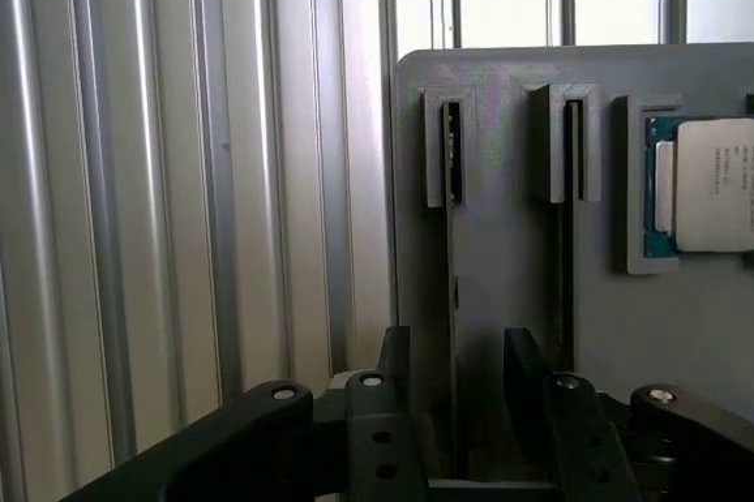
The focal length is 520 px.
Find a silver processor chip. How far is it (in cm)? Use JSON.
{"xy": [732, 161], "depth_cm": 16.0}
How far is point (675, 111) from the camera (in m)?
0.161
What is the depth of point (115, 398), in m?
0.183
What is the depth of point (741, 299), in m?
0.178
